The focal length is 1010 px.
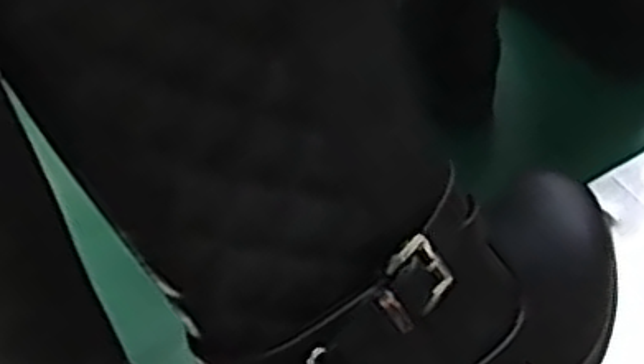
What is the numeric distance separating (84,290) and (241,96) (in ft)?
0.24

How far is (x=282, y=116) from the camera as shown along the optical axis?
32.1cm

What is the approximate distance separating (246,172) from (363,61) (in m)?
0.06

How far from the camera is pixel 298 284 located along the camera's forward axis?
1.053 feet

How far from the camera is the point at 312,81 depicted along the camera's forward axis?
0.33m

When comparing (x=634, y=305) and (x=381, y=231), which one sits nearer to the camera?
(x=381, y=231)

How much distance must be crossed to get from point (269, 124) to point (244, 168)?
1.7 cm

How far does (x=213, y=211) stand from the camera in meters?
0.30

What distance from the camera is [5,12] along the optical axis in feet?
0.83

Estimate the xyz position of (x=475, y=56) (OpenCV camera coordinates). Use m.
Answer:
(0.108, -0.088, 0.708)

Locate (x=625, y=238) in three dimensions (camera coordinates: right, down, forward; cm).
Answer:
(19.6, 3.6, 64.1)

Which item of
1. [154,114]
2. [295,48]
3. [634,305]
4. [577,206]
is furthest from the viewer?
[634,305]

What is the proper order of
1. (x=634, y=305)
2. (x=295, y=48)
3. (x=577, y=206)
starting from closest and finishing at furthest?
(x=295, y=48) < (x=577, y=206) < (x=634, y=305)

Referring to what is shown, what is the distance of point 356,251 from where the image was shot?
1.099ft

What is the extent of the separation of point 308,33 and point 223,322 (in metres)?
0.09

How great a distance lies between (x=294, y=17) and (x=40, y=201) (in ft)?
0.33

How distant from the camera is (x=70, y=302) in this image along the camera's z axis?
11.24 inches

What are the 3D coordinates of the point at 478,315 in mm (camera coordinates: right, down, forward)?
(58, 49, 371)

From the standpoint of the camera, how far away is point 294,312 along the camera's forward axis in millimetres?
318

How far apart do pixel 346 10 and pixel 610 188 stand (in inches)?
14.85

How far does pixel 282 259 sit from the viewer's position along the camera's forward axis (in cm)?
31.9

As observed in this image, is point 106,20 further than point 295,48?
No

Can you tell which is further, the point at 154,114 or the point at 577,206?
the point at 577,206
